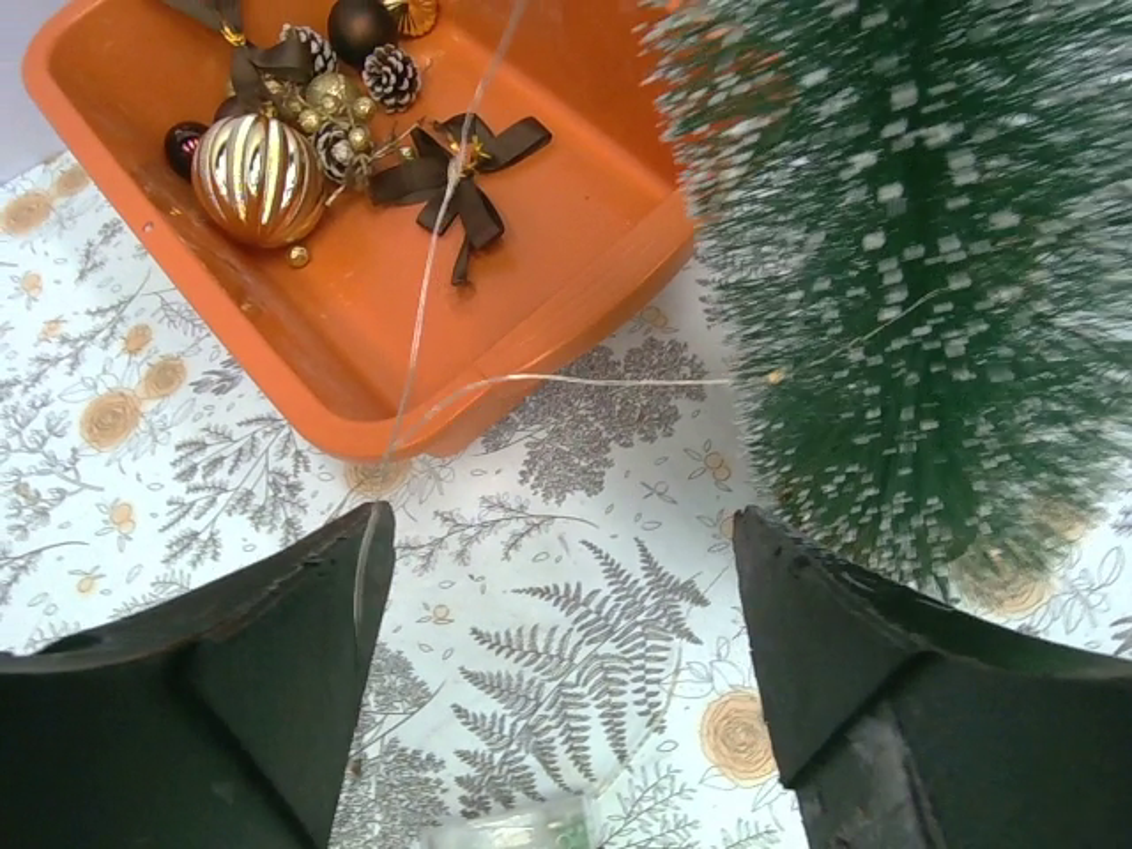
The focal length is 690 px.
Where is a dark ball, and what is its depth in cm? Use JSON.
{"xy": [179, 154], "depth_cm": 45.3}
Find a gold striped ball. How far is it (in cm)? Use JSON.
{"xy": [257, 175], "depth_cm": 38.9}
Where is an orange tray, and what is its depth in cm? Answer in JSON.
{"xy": [591, 186], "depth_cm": 43.5}
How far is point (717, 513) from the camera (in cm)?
35.7
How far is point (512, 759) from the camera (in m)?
0.327
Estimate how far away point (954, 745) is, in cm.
6.4
